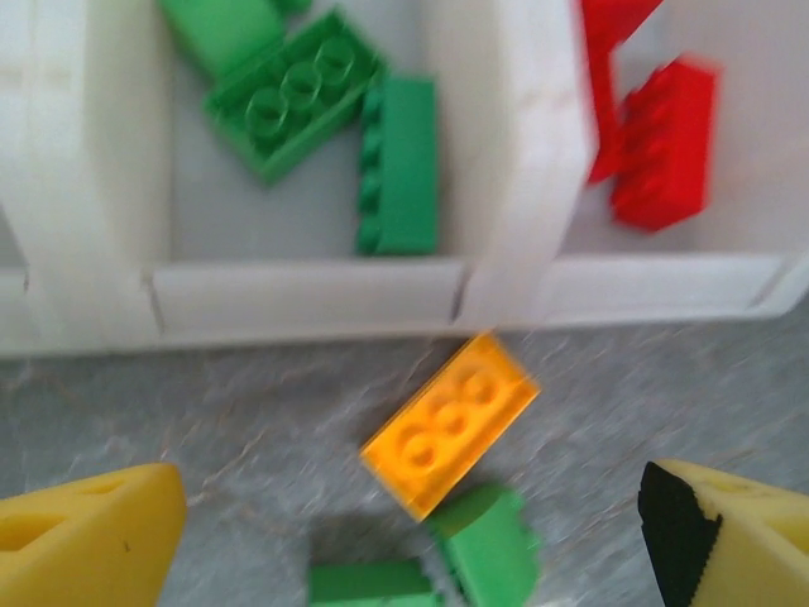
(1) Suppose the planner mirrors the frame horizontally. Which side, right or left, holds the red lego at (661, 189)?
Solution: left
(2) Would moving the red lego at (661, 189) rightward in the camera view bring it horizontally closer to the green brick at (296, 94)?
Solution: no
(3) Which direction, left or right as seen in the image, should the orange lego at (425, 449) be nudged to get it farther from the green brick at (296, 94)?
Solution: right
